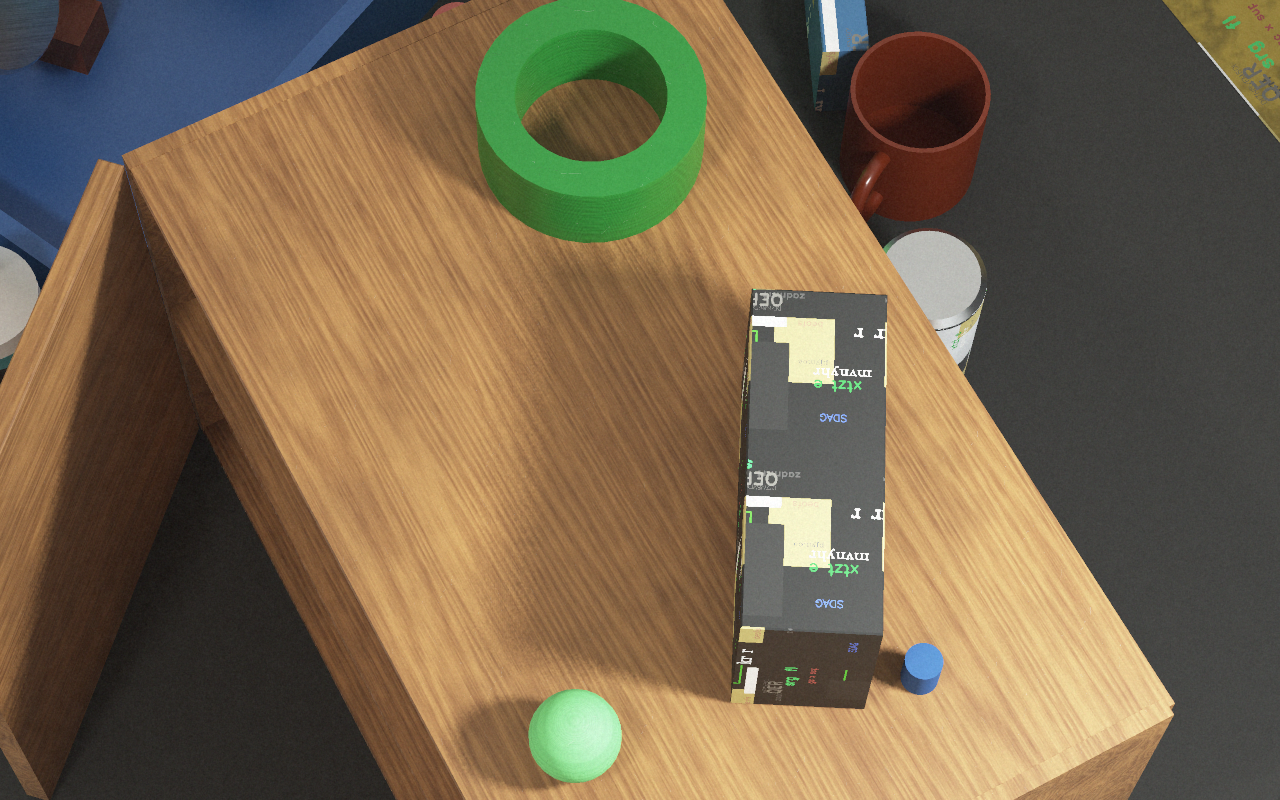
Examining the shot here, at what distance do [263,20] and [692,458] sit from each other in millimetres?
614

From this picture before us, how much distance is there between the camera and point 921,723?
1.40 meters

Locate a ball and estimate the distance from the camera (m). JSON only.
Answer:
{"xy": [575, 736], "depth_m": 1.348}

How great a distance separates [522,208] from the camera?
1491mm

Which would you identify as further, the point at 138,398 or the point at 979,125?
the point at 979,125

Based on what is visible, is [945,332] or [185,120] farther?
[185,120]

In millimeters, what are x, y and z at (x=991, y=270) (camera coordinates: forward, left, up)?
(1866, -219, 81)

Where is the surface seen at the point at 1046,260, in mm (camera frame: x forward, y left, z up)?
(1870, -254, 87)

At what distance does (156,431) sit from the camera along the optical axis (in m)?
1.72

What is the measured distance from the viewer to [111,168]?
59.62 inches

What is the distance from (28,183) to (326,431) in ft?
1.66

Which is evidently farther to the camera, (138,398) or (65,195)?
(65,195)

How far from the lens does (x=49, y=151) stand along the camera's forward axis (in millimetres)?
1888

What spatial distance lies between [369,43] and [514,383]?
0.48 m

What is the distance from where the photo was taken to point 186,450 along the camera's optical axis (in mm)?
1794

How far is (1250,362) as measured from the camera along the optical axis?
6.043 feet

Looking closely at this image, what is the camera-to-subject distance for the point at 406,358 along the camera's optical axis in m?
1.47

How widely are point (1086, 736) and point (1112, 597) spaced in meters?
0.39

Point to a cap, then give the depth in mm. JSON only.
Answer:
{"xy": [921, 668], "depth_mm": 1385}
